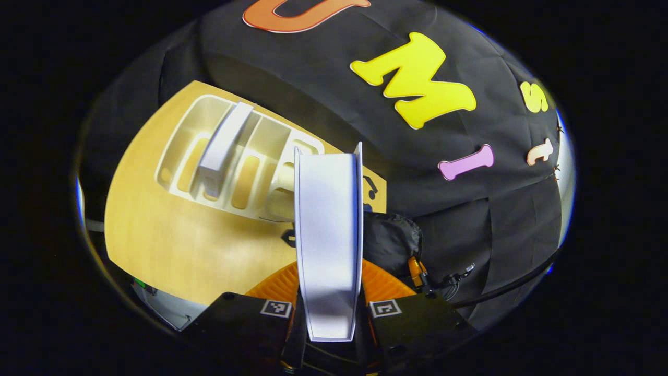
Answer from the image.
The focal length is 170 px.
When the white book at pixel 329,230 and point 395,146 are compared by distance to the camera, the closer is the white book at pixel 329,230.
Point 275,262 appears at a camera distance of 0.430 m.
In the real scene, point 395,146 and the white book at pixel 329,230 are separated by 0.629 m, point to point.
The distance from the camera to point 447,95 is 0.319 m.
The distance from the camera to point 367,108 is 0.462 m.
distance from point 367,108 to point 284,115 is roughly 0.311 m
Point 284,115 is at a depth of 0.554 m.
